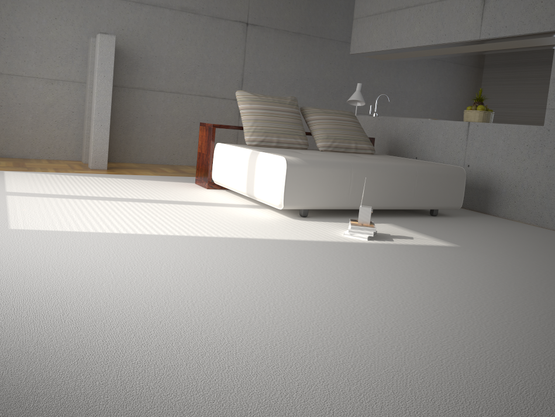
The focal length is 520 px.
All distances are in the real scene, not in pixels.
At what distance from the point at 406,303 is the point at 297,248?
1.01 m

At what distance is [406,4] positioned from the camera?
22.5 ft

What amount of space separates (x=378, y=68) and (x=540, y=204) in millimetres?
4918

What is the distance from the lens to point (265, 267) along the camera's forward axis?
9.53 ft

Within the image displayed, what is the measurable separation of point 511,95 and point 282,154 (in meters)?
7.42

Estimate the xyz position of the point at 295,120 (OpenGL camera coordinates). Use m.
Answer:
(0.20, 0.99, -5.78)

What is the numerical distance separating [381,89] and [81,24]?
534cm

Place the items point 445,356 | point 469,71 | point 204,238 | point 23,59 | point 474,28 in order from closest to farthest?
point 445,356
point 204,238
point 474,28
point 23,59
point 469,71

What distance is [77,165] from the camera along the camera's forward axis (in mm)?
6692

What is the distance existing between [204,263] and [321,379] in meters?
1.29

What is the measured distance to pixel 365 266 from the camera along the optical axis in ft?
10.2

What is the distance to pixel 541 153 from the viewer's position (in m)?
5.22

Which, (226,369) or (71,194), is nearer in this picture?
(226,369)

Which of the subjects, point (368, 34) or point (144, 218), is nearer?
point (144, 218)

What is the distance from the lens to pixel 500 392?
5.74 ft

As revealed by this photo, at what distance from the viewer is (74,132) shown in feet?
23.4

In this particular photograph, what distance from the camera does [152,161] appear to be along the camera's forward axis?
7.74 m

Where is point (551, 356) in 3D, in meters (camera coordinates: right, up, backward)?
(1.07, -0.57, -2.08)

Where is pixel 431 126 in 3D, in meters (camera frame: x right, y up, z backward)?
(1.96, 1.04, -6.51)

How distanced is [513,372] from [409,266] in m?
1.35

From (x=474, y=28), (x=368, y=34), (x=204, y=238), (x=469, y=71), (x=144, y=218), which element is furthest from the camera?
(x=469, y=71)

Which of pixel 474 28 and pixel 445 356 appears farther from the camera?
pixel 474 28

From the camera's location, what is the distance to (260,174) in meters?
4.61
